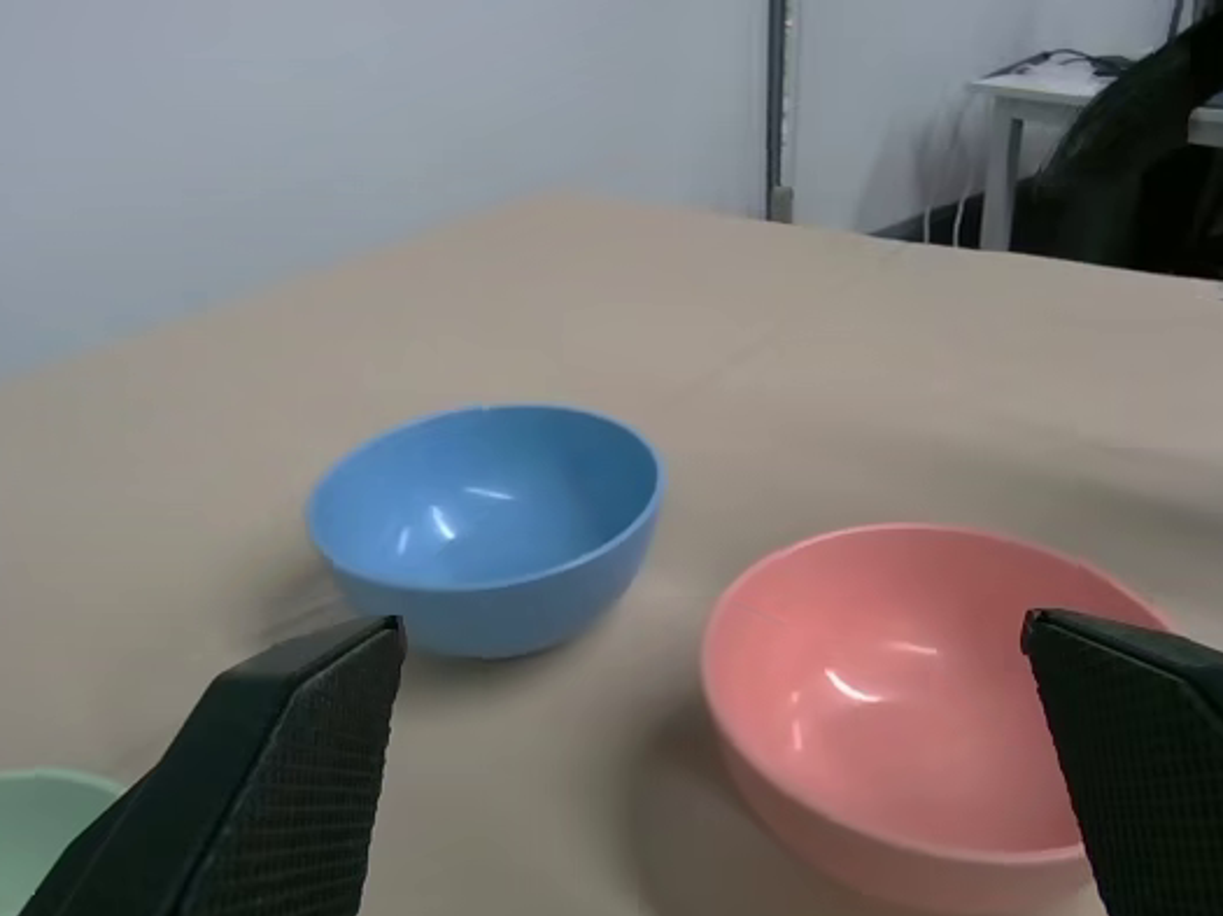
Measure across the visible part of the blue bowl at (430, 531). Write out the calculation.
Physical size ~ 12.5 cm
Edge pixels: (310, 531), (651, 531)
Apparent size = 651 - 310 = 341 px
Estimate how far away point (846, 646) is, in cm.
31.3
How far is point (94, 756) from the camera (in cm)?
31.7
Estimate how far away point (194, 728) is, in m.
0.070
